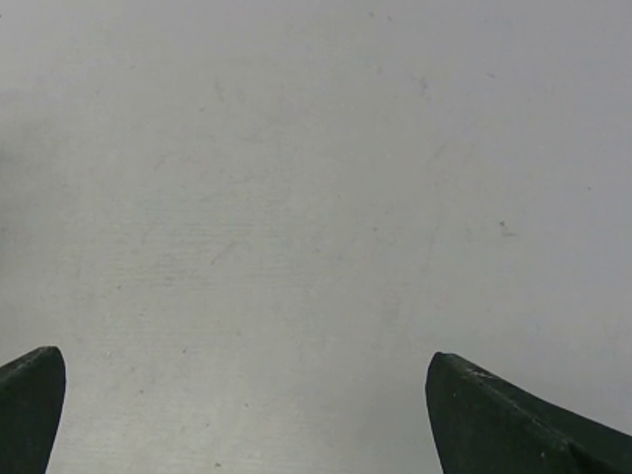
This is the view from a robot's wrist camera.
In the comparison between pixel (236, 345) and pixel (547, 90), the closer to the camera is pixel (236, 345).
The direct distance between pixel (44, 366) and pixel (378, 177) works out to 35.0 centimeters.
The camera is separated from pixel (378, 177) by 45.4 centimeters.
